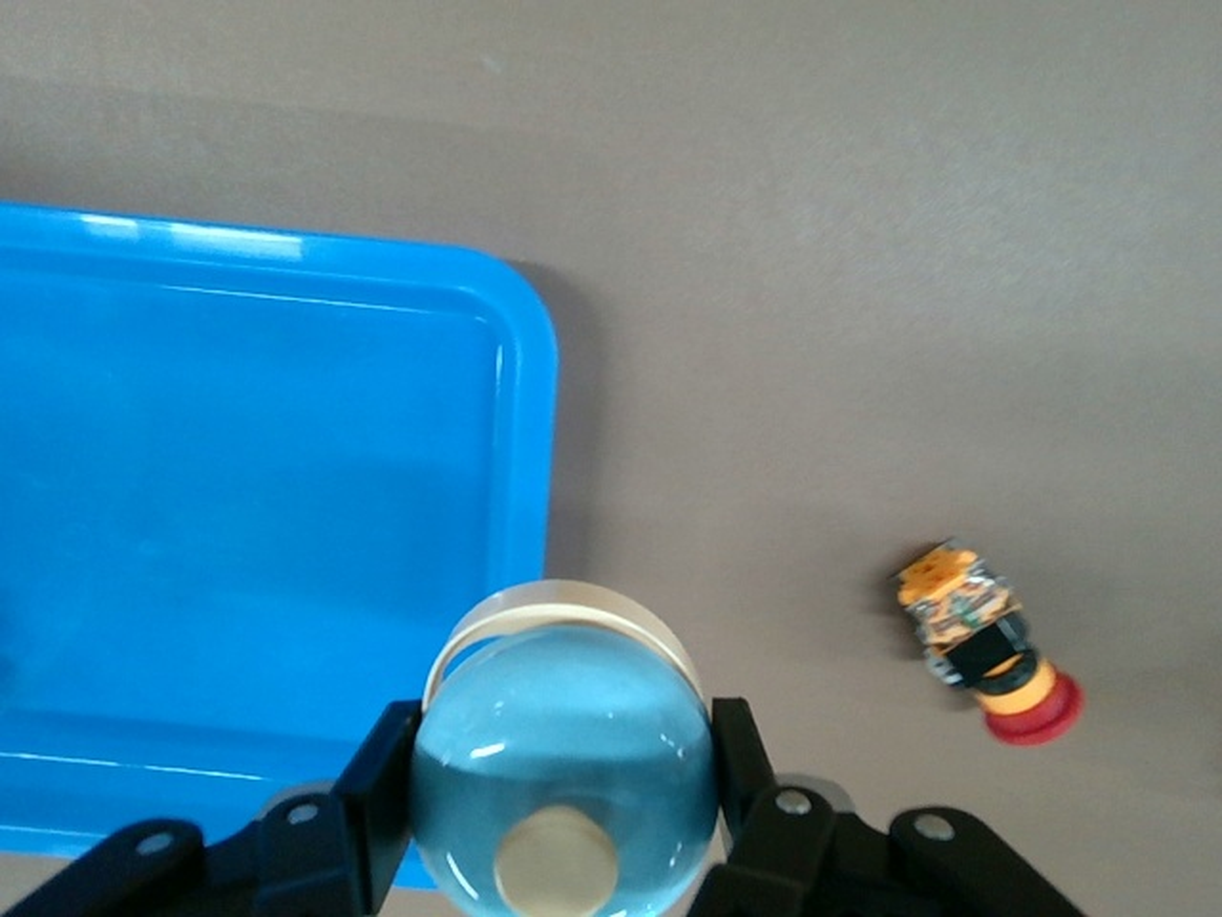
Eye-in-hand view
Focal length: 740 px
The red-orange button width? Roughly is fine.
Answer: About 4 centimeters.
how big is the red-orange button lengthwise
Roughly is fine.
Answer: About 8 centimeters.
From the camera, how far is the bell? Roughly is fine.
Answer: About 12 centimeters.
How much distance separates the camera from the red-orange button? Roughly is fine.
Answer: About 27 centimeters.
